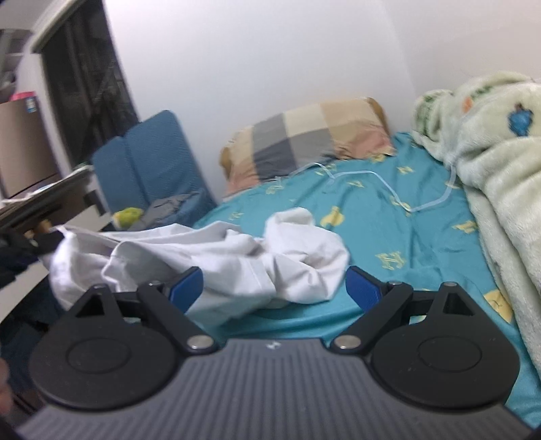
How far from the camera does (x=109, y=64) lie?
47.42 inches

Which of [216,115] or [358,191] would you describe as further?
[216,115]

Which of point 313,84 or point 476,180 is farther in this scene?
point 313,84

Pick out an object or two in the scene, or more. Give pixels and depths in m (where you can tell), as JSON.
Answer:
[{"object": "white cable", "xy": [389, 184]}, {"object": "checked pillow", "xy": [304, 135], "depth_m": 1.003}, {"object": "teal bed sheet", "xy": [389, 220], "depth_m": 0.471}, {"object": "green fleece blanket", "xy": [500, 162]}, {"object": "crumpled white garment", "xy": [237, 257]}]

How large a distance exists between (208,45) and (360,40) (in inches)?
31.35

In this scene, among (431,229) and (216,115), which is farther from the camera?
(216,115)

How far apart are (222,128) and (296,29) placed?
661 mm

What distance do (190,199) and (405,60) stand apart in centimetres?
133.6

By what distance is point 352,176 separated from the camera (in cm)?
73.3

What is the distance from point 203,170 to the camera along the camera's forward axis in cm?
139.0

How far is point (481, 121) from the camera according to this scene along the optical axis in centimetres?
29.6

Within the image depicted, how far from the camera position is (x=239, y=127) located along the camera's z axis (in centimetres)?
126.6

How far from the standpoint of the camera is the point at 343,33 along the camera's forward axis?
3.357 ft

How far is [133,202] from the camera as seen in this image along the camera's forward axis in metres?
1.328

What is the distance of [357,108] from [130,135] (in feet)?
4.047

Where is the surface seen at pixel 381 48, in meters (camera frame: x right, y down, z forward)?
(0.556, -0.840, 1.028)

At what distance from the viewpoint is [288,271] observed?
1.087 ft

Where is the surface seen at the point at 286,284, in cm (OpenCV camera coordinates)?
(1.5, 9.9, 32.7)
